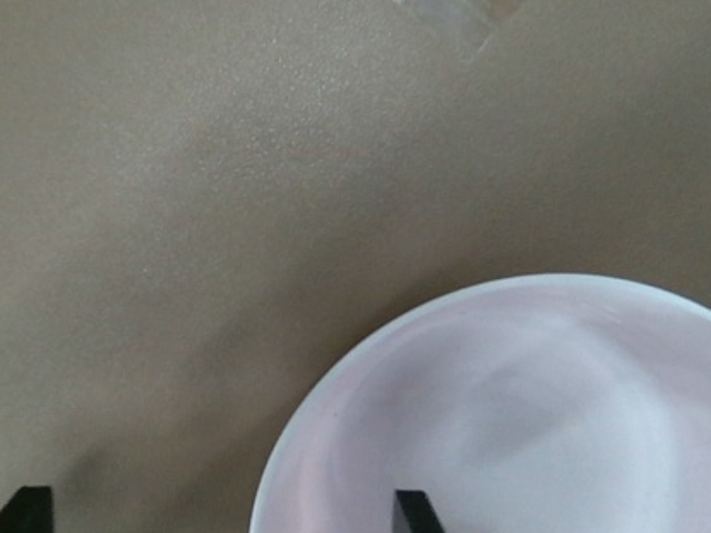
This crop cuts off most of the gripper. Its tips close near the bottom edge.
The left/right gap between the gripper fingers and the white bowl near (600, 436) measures 10 centimetres right.
